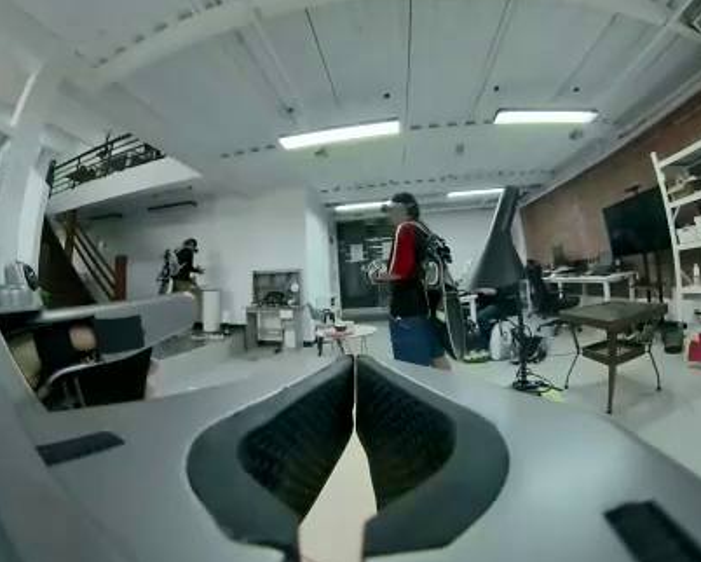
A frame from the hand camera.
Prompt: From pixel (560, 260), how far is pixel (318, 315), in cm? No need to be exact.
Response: That's roughly 458 centimetres.

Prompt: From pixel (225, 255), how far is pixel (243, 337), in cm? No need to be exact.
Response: That's roughly 151 centimetres.

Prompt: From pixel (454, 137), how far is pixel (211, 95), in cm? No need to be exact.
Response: That's roughly 302 centimetres.

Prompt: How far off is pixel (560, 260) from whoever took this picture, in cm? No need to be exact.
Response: It's 427 centimetres away.

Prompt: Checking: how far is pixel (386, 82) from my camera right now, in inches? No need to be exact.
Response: Depth: 81 inches.

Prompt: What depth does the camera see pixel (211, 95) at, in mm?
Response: It's 2030 millimetres away.

